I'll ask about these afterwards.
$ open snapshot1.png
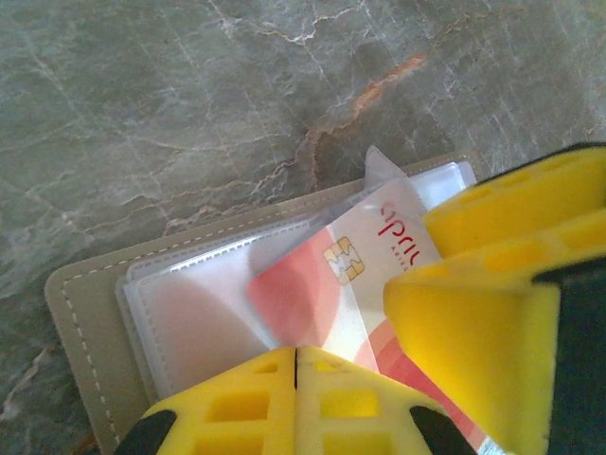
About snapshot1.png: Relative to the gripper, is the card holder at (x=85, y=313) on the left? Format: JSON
{"answer": true}

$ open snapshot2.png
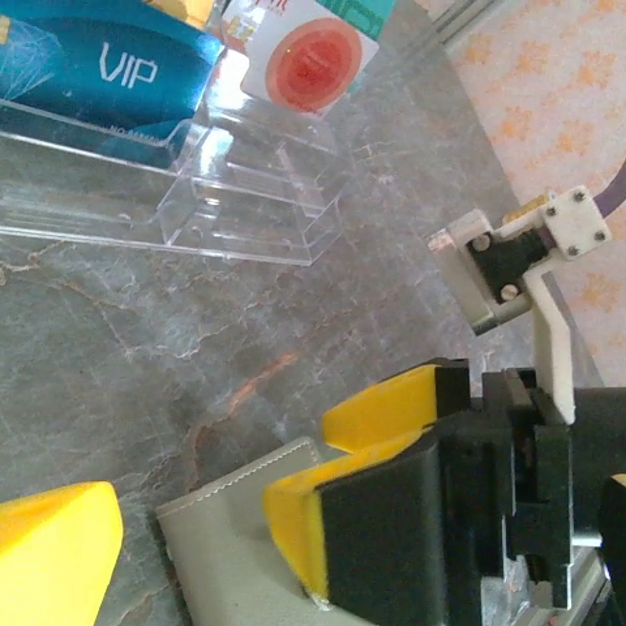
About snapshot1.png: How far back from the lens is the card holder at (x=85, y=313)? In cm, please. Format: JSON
{"answer_cm": 8.1}

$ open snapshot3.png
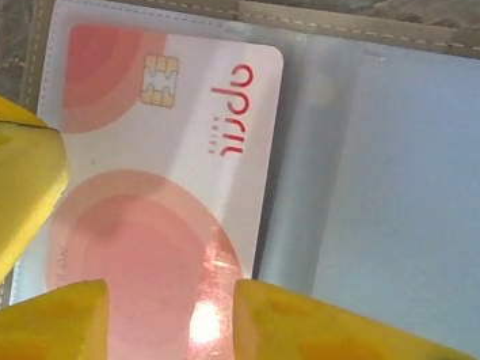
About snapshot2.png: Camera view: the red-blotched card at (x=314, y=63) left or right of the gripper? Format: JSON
{"answer": "left"}

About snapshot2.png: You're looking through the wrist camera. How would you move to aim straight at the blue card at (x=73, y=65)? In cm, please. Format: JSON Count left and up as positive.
{"left_cm": 10.0, "up_cm": 7.3}

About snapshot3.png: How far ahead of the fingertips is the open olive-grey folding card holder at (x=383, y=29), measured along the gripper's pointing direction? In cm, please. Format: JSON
{"answer_cm": 2.9}

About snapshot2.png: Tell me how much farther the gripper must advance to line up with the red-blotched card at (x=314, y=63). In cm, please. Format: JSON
{"answer_cm": 21.9}

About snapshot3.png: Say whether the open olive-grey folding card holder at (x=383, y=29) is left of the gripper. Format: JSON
{"answer": false}

